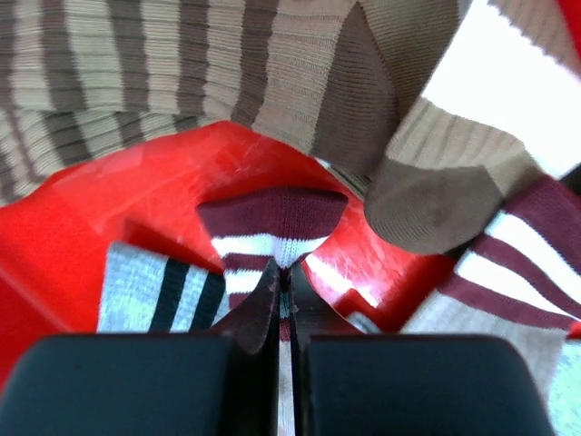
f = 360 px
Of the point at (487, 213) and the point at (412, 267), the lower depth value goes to the point at (487, 213).
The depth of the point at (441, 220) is 4.9 in.
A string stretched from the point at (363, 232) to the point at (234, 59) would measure 3.3 in.
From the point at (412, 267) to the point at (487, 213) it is 1.6 in.
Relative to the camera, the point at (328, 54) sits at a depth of 4.3 in.
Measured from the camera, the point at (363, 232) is 6.0 in away.
